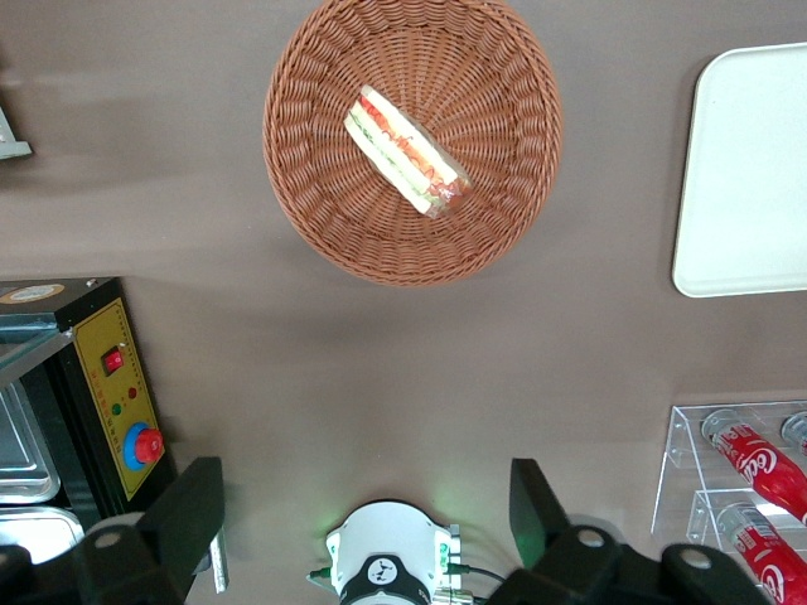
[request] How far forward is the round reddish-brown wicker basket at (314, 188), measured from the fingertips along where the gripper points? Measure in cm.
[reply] Close to 39.7 cm.
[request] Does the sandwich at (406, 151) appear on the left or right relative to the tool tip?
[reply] Right, I think.
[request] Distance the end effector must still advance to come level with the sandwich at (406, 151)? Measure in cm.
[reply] About 30.6 cm along the axis.
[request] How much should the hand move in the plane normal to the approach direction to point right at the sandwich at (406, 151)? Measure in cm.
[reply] The in-plane displacement from the gripper axis to the sandwich at (406, 151) amounts to 1.4 cm to the right and 14.6 cm up.
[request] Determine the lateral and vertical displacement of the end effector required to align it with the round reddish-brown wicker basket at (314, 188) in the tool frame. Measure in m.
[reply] The in-plane displacement from the gripper axis to the round reddish-brown wicker basket at (314, 188) amounts to 0.087 m to the left and 0.120 m up.
